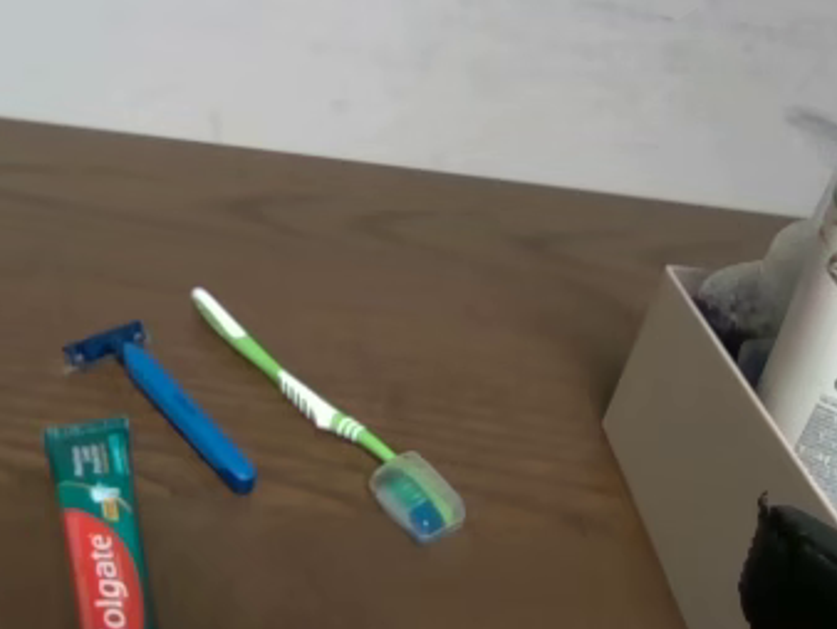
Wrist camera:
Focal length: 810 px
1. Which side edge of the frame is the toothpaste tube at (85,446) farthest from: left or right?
Right.
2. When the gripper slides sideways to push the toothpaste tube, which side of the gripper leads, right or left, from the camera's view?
Left.
